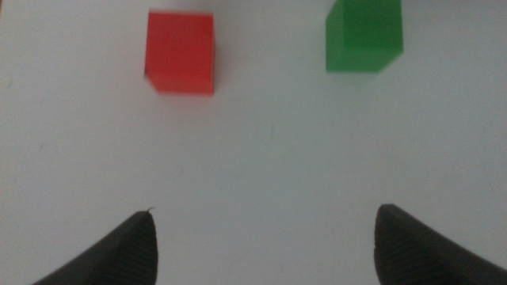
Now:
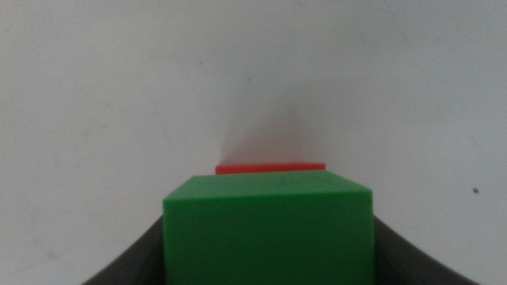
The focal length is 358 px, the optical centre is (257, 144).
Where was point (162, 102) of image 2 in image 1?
[489, 169]
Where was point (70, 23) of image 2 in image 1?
[435, 115]
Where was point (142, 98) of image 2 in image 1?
[477, 166]
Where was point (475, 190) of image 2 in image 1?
out of view
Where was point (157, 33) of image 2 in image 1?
[486, 126]
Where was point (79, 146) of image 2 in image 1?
[440, 193]
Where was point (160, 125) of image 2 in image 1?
[488, 184]
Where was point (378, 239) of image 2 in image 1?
on the gripper
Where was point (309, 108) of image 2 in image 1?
out of view
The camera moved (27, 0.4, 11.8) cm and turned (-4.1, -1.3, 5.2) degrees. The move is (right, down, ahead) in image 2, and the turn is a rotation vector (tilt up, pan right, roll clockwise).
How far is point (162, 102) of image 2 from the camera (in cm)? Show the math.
Match in image 1: (489, 169)
Lens distortion: small
Corrected for the turn = (489, 169) rotated by (4.1, 1.3, -5.2) degrees = (501, 122)
Parallax in x = 501 − 162 = 339 px
Pixels from centre = 501 − 257 = 244 px
Depth = (focal length × move right − pixels from centre × move ahead) ÷ parallax = (358 × 27 − 244 × 11.8) ÷ 339 = (9666 − 2879.2) ÷ 339 = 6786.8 ÷ 339 = 20.0 cm
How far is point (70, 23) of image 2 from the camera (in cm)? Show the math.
Match in image 1: (435, 115)
Lens distortion: small
Corrected for the turn = (435, 115) rotated by (4.1, 1.3, -5.2) degrees = (442, 72)
Parallax in x = 442 − 70 = 372 px
Pixels from centre = 442 − 257 = 185 px
Depth = (focal length × move right − pixels from centre × move ahead) ÷ parallax = (358 × 27 − 185 × 11.8) ÷ 372 = (9666 − 2183) ÷ 372 = 7483 ÷ 372 = 20.1 cm
